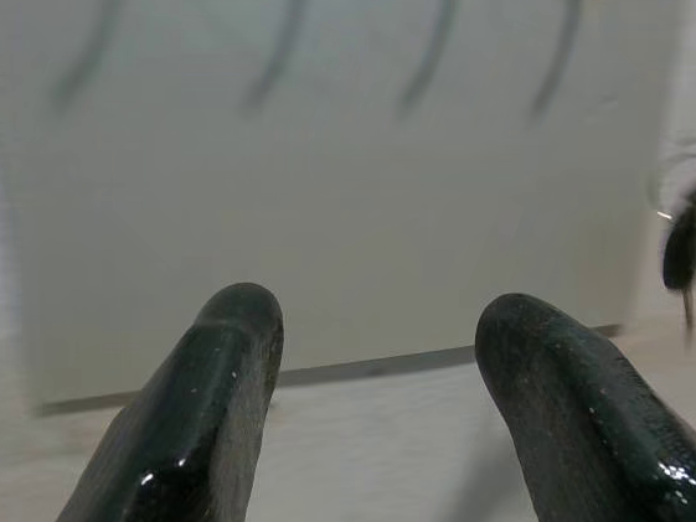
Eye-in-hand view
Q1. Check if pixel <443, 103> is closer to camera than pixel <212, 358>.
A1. Nope

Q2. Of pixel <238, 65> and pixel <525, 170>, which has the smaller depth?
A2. pixel <238, 65>

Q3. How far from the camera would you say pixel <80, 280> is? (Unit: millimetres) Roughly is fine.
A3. It's 182 mm away.

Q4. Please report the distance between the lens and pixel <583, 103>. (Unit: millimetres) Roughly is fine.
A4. Close to 221 mm.

